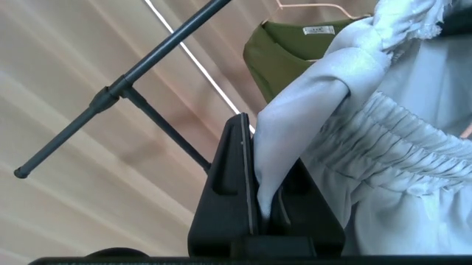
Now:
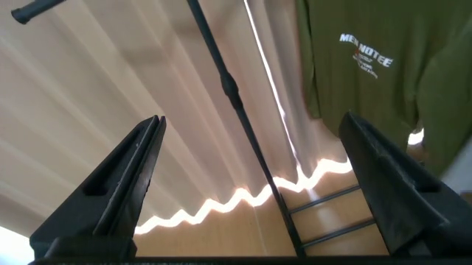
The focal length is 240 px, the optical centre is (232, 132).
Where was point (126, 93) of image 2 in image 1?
[134, 188]
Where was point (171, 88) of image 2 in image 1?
[172, 173]
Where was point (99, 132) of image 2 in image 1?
[117, 227]
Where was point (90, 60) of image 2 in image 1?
[96, 169]
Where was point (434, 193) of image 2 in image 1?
on the gripper
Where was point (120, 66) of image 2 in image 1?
[123, 167]
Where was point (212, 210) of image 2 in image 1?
out of view
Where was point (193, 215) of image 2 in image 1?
out of view
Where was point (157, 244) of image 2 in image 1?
out of view
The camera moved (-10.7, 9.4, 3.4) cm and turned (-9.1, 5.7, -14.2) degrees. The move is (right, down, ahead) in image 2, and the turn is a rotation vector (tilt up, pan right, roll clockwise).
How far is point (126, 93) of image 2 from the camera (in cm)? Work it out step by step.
Same point in image 1: (134, 188)
Lens distortion: small
With the camera's turn undone = (134, 188) rotated by (9.1, -5.7, 14.2) degrees = (100, 122)
Disparity in y = 122 − 93 = 29 px
Pixels from centre = 122 − 132 = -10 px
Depth = (focal length × move down − pixels from centre × move ahead) ÷ disparity = (240 × 9.4 − (-10) × 3.4) ÷ 29 = (2256 − (-34)) ÷ 29 = 2290 ÷ 29 = 79.0 cm
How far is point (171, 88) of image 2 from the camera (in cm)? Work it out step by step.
Same point in image 1: (172, 173)
Lens distortion: small
With the camera's turn undone = (172, 173) rotated by (9.1, -5.7, 14.2) degrees = (143, 116)
Disparity in x = 143 − 171 = -28 px
Pixels from centre = 143 − 232 = -89 px
Depth = (focal length × move right − pixels from centre × move ahead) ÷ disparity = (240 × (-10.7) − (-89) × 3.4) ÷ (-28) = (-2568 − (-302.6)) ÷ (-28) = -2265.4 ÷ (-28) = 80.9 cm
